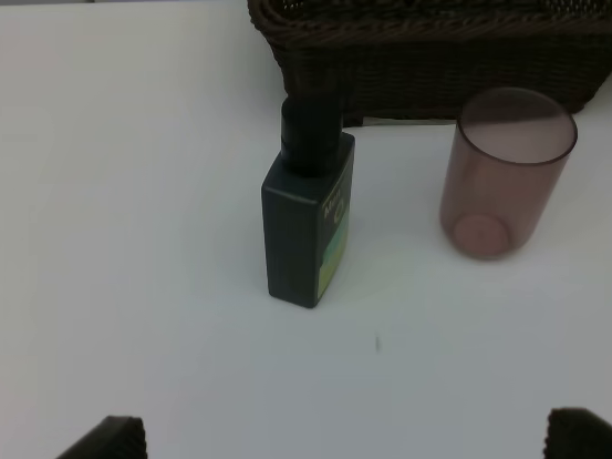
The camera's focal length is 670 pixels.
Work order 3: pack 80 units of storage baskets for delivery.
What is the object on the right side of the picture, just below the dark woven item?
A pinkish translucent cup
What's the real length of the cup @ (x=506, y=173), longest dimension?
approximately 11.0 cm
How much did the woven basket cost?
I can't tell the basket's price from the photo.
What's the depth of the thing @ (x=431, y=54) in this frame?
approximately 46.6 cm
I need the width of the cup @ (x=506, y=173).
approximately 6.4 cm
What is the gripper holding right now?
The gripper isn't holding anything.
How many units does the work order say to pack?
The work order says to pack 80 units.
